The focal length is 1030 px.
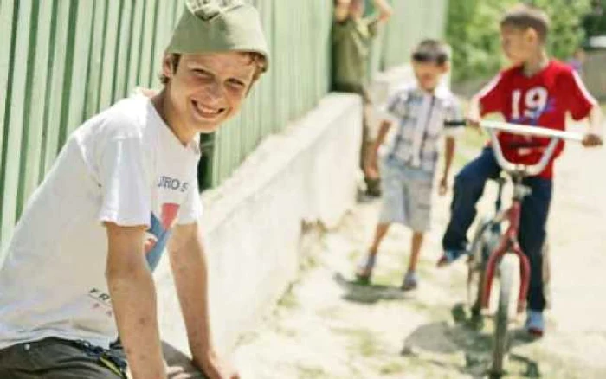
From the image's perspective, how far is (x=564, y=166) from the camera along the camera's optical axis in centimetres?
1149

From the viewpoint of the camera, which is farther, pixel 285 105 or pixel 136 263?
pixel 285 105

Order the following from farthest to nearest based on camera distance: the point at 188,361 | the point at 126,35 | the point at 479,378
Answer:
1. the point at 479,378
2. the point at 126,35
3. the point at 188,361

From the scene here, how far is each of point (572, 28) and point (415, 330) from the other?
15413mm

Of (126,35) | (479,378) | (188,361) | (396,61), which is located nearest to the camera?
(188,361)

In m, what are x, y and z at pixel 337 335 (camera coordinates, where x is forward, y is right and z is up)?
(5.61, 0.19, -0.79)

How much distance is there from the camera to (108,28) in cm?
372

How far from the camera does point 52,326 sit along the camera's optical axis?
2455mm

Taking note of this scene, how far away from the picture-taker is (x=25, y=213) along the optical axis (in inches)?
97.6

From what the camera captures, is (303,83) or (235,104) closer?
(235,104)

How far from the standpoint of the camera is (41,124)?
3.23 meters

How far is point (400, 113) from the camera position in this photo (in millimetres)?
6434

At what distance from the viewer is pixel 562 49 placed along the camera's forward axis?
19.3 meters

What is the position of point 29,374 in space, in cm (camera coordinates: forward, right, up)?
(241, -64, -43)

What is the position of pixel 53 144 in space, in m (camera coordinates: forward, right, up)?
(3.35, -0.81, 0.15)

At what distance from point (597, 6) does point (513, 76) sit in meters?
17.3

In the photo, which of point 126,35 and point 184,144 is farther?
point 126,35

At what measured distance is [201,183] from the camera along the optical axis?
5059 mm

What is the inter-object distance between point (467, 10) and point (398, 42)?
546cm

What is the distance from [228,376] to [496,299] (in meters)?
3.71

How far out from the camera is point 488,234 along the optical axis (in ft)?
18.9

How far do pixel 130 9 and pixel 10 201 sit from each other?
1.13 metres

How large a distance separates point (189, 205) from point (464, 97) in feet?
46.8
